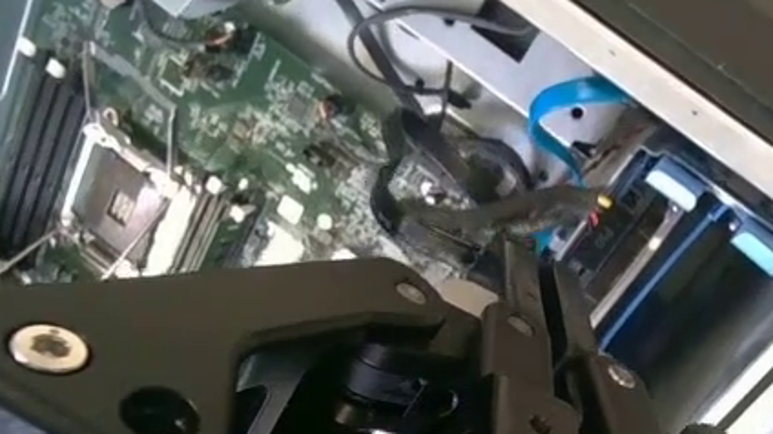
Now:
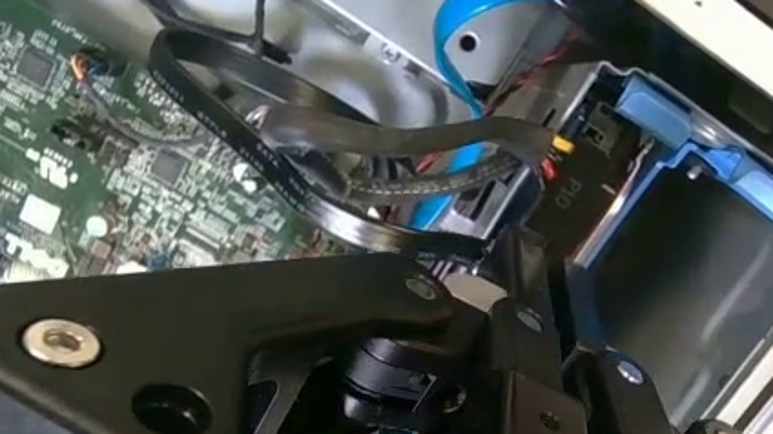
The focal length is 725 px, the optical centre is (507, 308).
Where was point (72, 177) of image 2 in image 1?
[313, 185]
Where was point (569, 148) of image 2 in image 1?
[608, 204]
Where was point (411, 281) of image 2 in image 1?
on the gripper
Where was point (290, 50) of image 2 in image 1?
[471, 97]
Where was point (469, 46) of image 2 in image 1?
[577, 115]
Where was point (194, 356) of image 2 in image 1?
on the gripper
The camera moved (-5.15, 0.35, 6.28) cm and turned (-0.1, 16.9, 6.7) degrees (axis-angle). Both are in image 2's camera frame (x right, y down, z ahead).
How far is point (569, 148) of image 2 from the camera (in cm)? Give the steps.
In image 1: (608, 204)
Lens distortion: small
Without the rotation = (608, 204) rotated by (0.1, -16.9, -6.7) degrees = (380, 204)
Parallax in x = 380 - 569 = -189 px
Pixels from centre = 380 - 507 = -127 px
Depth = (focal length * move right - pixels from centre * move ahead) / parallax = (725 * (-5.15) - (-127) * 6.28) / (-189) = (-3733.75 - (-797.56)) / (-189) = -2936.19 / (-189) = 15.5 cm
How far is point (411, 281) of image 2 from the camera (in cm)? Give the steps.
In image 1: it moves with the camera, so can't triangulate
Estimated depth: about 11.4 cm
